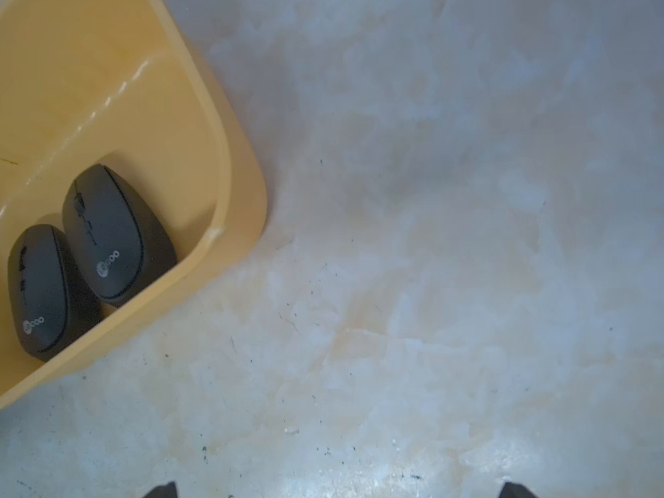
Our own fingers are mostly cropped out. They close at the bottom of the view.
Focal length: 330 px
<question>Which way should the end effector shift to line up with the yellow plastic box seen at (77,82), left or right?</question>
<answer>For the yellow plastic box seen at (77,82), it's left.</answer>
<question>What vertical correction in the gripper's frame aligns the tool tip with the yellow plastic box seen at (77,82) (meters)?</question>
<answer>The up/down offset of the yellow plastic box seen at (77,82) from the tool axis, in gripper coordinates, is 0.107 m up.</answer>
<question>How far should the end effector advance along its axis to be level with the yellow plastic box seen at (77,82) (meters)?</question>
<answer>The yellow plastic box seen at (77,82) is 0.183 m ahead.</answer>
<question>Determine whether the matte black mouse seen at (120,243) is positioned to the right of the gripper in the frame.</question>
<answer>no</answer>
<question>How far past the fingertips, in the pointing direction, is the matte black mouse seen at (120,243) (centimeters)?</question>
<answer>Still 13.0 cm.</answer>
